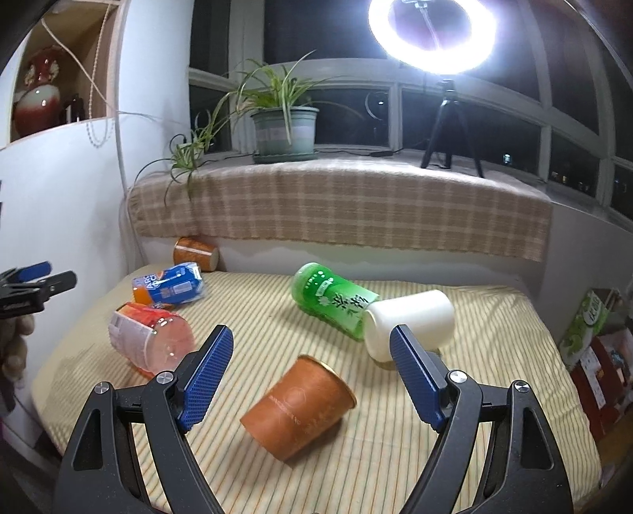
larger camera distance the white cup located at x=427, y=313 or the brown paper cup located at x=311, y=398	the white cup
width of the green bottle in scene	0.061m
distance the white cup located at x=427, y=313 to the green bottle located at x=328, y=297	0.124m
